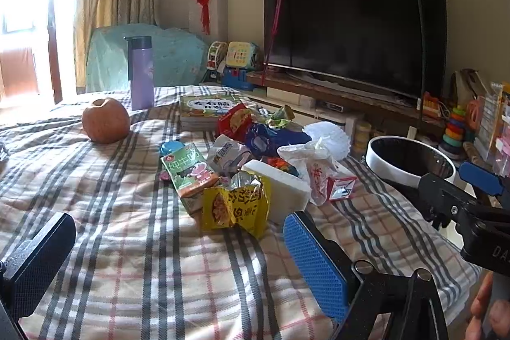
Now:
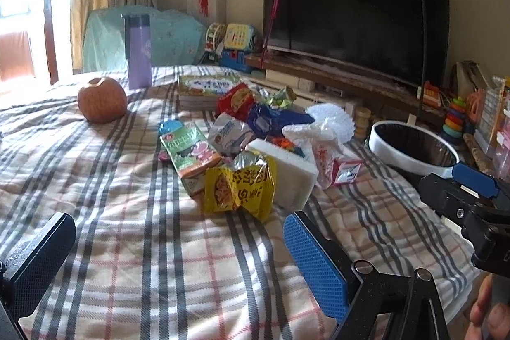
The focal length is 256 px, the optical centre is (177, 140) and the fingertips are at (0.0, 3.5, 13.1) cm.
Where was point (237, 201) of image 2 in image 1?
[233, 218]
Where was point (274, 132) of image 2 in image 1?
[270, 152]
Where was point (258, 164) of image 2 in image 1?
[253, 183]
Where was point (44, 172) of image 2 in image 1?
[51, 190]
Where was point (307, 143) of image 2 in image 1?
[302, 162]
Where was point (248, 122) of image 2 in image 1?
[246, 143]
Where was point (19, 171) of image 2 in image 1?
[26, 188]
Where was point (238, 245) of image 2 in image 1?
[234, 259]
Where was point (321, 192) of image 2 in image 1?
[315, 208]
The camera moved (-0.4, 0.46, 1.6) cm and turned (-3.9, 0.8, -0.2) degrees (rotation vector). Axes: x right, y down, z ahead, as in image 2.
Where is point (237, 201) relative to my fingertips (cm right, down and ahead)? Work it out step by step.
Match in image 1: (233, 218)
Lens distortion: small
With the camera's turn undone = (233, 218) rotated by (3.9, -0.8, 0.2) degrees = (228, 199)
Shift in x = 228 - 237 = -9 px, too small to triangulate
Depth ≈ 21.9 cm
Right of the camera ≈ 5.4 cm
Down from the camera ≈ 5.4 cm
From the fingertips = (right, down, depth) - fingertips = (5.4, 5.4, 21.9) - (0.0, 3.5, 13.1) = (5.4, 1.9, 8.8) cm
Is that point where the fingertips would close? no
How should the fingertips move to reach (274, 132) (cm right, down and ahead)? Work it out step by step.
Match in image 1: (270, 152)
Lens distortion: small
With the camera's turn undone = (270, 152) rotated by (3.9, -0.8, 0.2) degrees = (266, 135)
Shift in x = 266 - 274 = -8 px, too small to triangulate
Depth ≈ 35.5 cm
Right of the camera ≈ 14.2 cm
Down from the camera ≈ -1.2 cm
From the fingertips = (right, down, depth) - fingertips = (14.2, -1.2, 35.5) - (0.0, 3.5, 13.1) = (14.2, -4.7, 22.4) cm
Is that point where the fingertips would close? no
